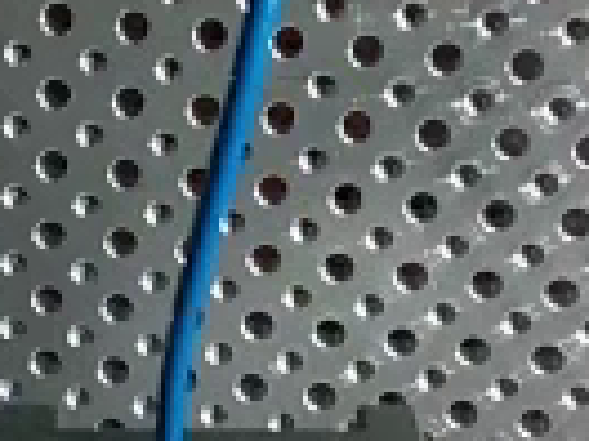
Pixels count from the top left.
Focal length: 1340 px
How far away from the viewer does the point at 69,20 sit? Answer: That's 35.4 cm.
How far away from the viewer does the point at 269,140 sit? Answer: That's 35.6 cm.
How far away from the viewer does the point at 528,394 sit? Answer: That's 38.0 cm.
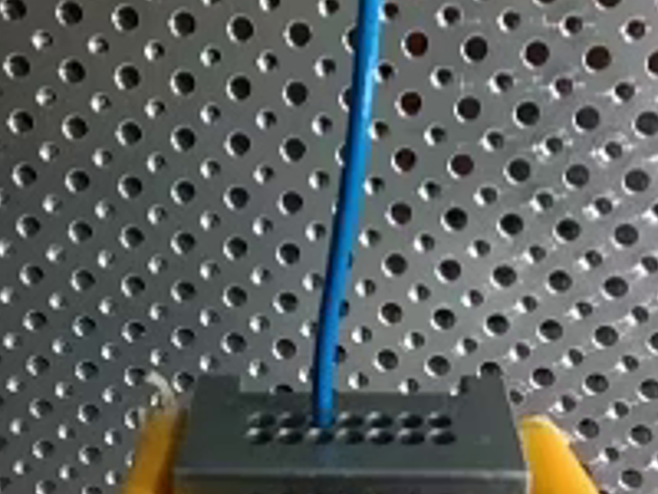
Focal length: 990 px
How far away from the viewer does the point at 110,340 sit? Answer: That's 39.4 cm.
How far away from the viewer does the point at 656,123 sit? Answer: That's 34.0 cm.
How far away from the viewer does the point at 485,205 sit? Answer: That's 35.5 cm.
